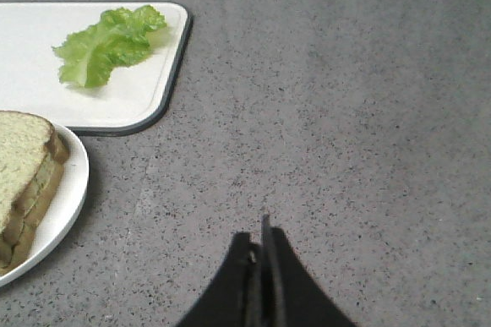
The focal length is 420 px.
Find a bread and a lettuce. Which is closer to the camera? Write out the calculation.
Bread: pixel (26, 154), depth ~ 34.8 cm
Lettuce: pixel (116, 42), depth ~ 47.9 cm
Comparison: 34.8 < 47.9
Closer: bread
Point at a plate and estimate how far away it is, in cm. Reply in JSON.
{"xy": [65, 205], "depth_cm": 35.1}
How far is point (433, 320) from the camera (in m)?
0.287
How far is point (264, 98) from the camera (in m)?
0.442
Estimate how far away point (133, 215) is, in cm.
35.2
